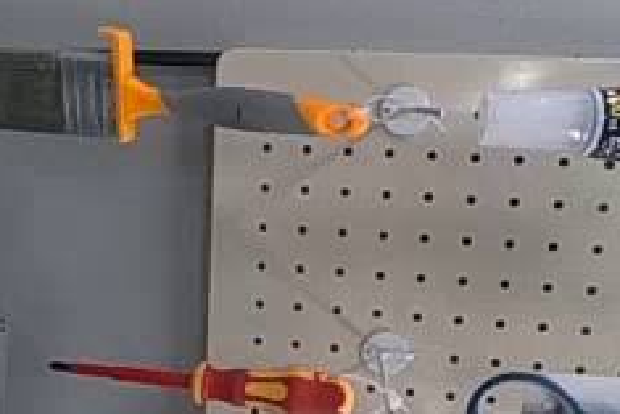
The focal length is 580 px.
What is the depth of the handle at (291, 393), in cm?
36.0
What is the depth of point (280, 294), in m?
0.425
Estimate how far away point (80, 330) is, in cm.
49.1
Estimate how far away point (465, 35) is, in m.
0.417
